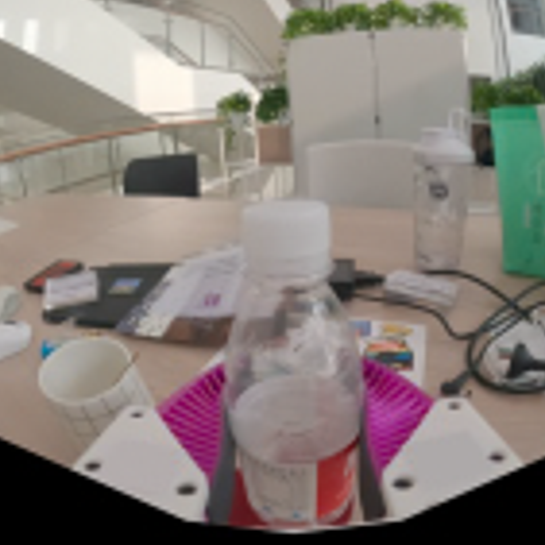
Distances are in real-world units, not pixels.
Give an estimate of the distance between the spot at (446, 434) and the spot at (516, 199).
Answer: 42.9 cm
I want to know how far the spot at (465, 287) is from the camera.
Answer: 40.2 cm
whether the spot at (199, 9) is farther from the viewer than the spot at (516, 199)
Answer: Yes
How far is the spot at (199, 9) located from the spot at (465, 287)?
Answer: 611.7 cm
Let me know the depth of the spot at (423, 380).
Answer: 27.3 cm
So how far away from us is the spot at (396, 199) in this picture?
Answer: 82.9 cm
